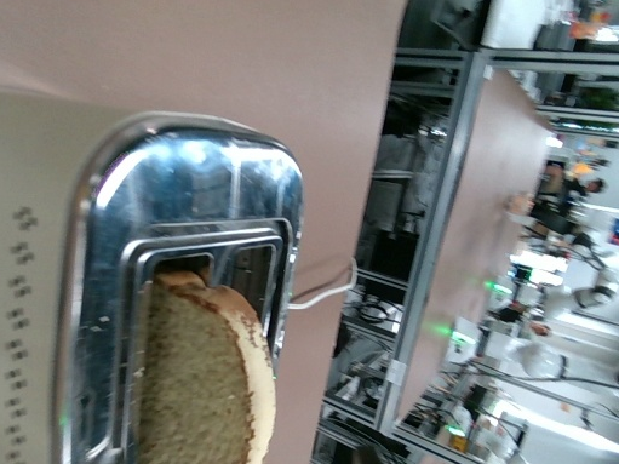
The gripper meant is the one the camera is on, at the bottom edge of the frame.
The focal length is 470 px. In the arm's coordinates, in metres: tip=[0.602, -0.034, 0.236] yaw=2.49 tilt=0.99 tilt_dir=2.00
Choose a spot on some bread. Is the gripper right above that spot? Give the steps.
Bread: at (206, 416)
Spot straight below the gripper: (130, 394)
Gap right in the image ≈ 0.019 m
Gap up in the image ≈ -0.013 m
Image right, in the arm's axes = (cos(yaw), sin(yaw)) = (cos(2.49), sin(2.49)) = (-0.795, 0.606)
Image up, in the arm's axes = (-sin(yaw), cos(yaw)) = (-0.606, -0.795)
Move = gap right × image right + gap up × image up = 0.019 × (-0.795, 0.606) + (-0.013) × (-0.606, -0.795) = (-0.007, 0.022) m
Target = tip + move = (0.602, -0.034) + (-0.007, 0.022) = (0.595, -0.012) m
Length of the move = √((-0.007)² + 0.022²) = 0.023 m
Lined up (within 0.02 m)? 0.023 ≥ 0.02, so no
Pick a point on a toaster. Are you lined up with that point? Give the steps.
Toaster: at (40, 210)
Spot straight below the gripper: (130, 394)
Gap right in the image ≈ -0.005 m
Gap up in the image ≈ 0.076 m
Image right, in the arm's axes = (cos(yaw), sin(yaw)) = (cos(2.49), sin(2.49)) = (-0.795, 0.606)
Image up, in the arm's axes = (-sin(yaw), cos(yaw)) = (-0.606, -0.795)
Move = gap right × image right + gap up × image up = -0.005 × (-0.795, 0.606) + 0.076 × (-0.606, -0.795) = (-0.042, -0.063) m
Target = tip + move = (0.602, -0.034) + (-0.042, -0.063) = (0.560, -0.097) m
Length of the move = √((-0.042)² + (-0.063)²) = 0.076 m
Lined up (within 0.02 m)? 0.076 ≥ 0.02, so no
